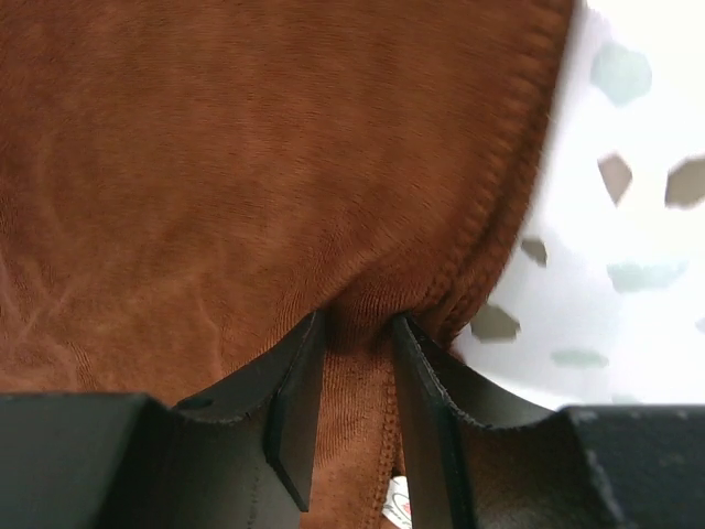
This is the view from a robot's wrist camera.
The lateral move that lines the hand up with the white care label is 2 cm right.
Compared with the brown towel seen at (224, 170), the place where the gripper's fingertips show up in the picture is lower.
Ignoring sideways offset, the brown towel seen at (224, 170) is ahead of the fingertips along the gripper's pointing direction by 3 cm.
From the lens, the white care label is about 19 cm away.
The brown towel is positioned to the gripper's left.
